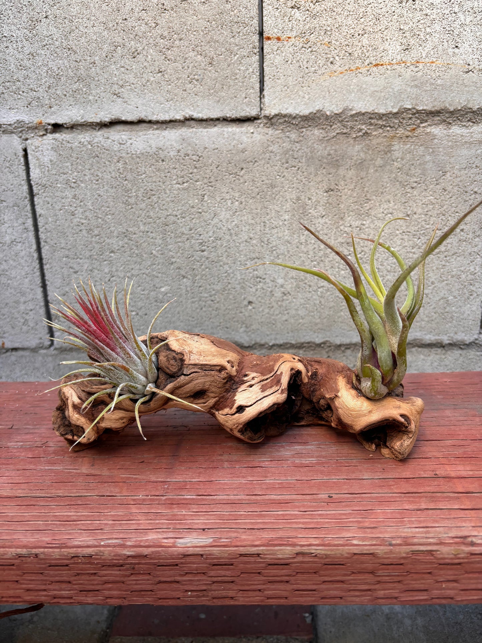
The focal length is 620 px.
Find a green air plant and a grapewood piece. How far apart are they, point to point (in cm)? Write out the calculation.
Green air plant: at (111, 350), depth ≈ 44.9 cm
Grapewood piece: at (249, 397), depth ≈ 45.4 cm
Offset in the image plane ≈ 10.5 cm
Depth offset = 45.4 - 44.9 = 0.5 cm
Total distance = √(offset in the image plane² + depth offset²) = √(10.5² + 0.5²) = 10.5 cm
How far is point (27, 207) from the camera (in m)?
0.603
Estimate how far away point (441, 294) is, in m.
0.611
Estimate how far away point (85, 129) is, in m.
0.584
